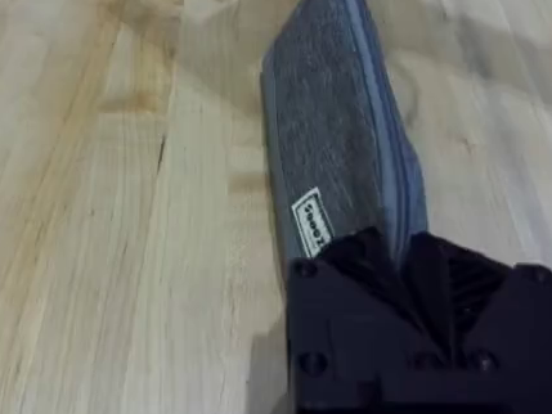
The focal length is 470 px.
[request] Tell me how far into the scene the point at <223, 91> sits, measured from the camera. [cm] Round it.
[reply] about 34 centimeters
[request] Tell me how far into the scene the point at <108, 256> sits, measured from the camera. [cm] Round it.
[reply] about 26 centimeters
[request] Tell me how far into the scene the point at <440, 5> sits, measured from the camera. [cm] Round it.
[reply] about 42 centimeters
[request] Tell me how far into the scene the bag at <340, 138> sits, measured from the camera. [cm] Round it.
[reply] about 22 centimeters
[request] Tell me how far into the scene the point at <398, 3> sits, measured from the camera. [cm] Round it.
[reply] about 41 centimeters
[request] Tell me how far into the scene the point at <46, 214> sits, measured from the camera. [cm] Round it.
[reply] about 27 centimeters
